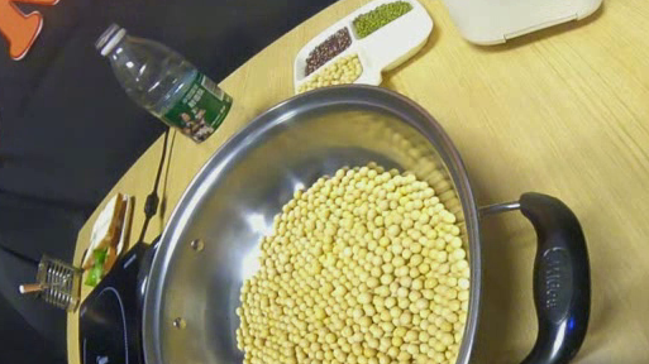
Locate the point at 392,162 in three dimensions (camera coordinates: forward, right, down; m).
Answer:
(0.251, 0.042, -0.014)

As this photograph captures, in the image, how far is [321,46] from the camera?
0.45 metres

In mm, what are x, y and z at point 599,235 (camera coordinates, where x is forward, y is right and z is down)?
(158, 129, 29)

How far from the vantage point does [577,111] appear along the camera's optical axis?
20.2cm

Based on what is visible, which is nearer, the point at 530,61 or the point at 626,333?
the point at 626,333

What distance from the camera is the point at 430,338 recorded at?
18.0 centimetres

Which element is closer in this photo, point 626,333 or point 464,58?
point 626,333

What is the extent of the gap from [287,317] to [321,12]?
0.50 metres

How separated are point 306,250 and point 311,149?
3.11 inches

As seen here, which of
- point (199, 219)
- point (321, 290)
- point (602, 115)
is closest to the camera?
point (602, 115)

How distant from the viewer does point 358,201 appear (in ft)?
0.85

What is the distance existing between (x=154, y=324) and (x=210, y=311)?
49 mm

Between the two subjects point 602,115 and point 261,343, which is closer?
point 602,115

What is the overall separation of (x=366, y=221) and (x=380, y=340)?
0.270ft

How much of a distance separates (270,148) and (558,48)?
0.734ft

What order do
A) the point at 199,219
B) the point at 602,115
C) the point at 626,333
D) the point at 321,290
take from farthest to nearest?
the point at 199,219, the point at 321,290, the point at 602,115, the point at 626,333

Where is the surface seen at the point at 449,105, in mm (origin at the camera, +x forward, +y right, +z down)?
(273, 86, -62)

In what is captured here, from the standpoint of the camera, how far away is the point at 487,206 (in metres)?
0.20

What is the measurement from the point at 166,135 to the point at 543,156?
0.64 metres

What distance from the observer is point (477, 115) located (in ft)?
0.82

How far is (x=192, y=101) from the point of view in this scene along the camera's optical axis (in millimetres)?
363

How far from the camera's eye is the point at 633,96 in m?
0.18

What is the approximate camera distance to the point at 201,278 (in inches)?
12.24
